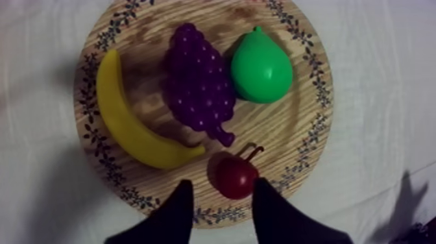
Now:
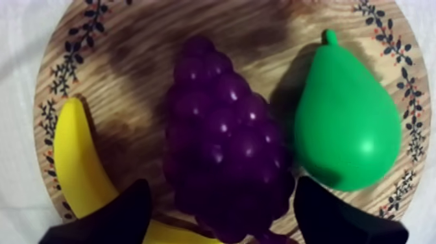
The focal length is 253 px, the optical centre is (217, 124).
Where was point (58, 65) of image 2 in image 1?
[103, 32]
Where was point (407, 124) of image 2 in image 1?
[313, 82]
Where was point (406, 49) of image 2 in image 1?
[308, 37]
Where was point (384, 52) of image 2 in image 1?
[293, 38]
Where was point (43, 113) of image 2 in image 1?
[86, 61]
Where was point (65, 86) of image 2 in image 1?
[106, 45]
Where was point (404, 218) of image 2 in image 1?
[328, 157]
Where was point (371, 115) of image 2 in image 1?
[273, 56]
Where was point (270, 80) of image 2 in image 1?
[224, 50]
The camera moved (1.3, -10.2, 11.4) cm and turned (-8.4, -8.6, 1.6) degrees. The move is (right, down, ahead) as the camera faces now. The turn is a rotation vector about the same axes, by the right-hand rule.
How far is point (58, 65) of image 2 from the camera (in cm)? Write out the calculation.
Same point in image 1: (103, 32)
Lens distortion: too large to triangulate
Depth ≈ 14.8 cm
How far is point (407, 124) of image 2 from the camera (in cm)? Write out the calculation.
Same point in image 1: (313, 82)
Lens distortion: too large to triangulate
Depth ≈ 16.0 cm
